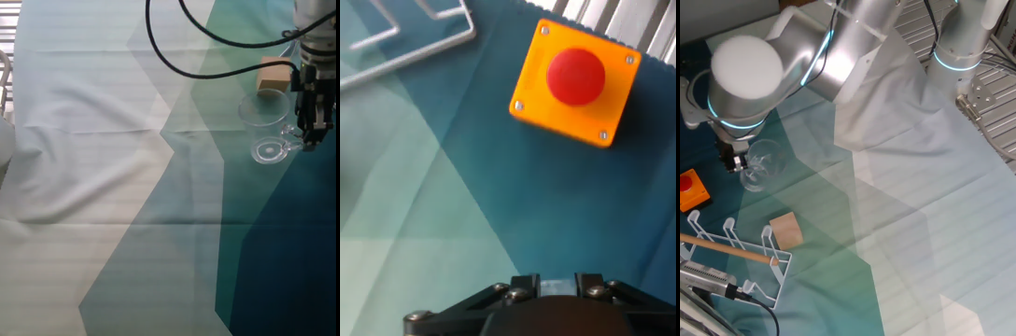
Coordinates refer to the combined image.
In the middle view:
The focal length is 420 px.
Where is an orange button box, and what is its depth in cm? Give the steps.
Position in the image: (574, 82)
Opposite edges: (523, 66), (624, 101)
Apparent size = sqrt((624 - 523)**2 + (101 - 66)**2) = 107 px
Physical size ~ 7.6 cm
Distance from the camera = focal length * physical size / apparent size = 420 * 7.6 / 107 = 29.8 cm
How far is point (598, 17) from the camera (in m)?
0.366
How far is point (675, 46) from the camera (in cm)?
36.7
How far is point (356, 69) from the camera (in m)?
0.360
